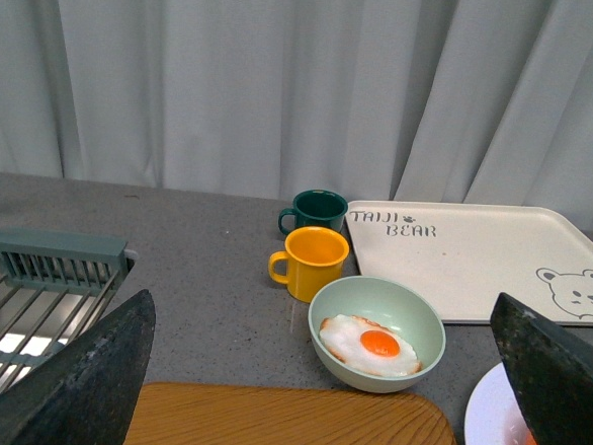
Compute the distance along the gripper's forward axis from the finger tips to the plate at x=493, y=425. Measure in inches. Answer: Looking down the gripper's axis, the fingertips are behind the plate at x=493, y=425 by 5.3 inches.
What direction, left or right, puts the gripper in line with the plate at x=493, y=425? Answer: Relative to the gripper, the plate at x=493, y=425 is on the right.
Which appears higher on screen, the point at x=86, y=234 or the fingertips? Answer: In the photo, the point at x=86, y=234 appears higher than the fingertips.
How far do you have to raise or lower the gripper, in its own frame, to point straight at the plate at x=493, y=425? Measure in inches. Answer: In the wrist camera image, the vertical offset of the plate at x=493, y=425 from the gripper's pointing line is 9.8 inches down.
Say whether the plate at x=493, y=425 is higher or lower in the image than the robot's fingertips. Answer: The plate at x=493, y=425 is lower in the image.
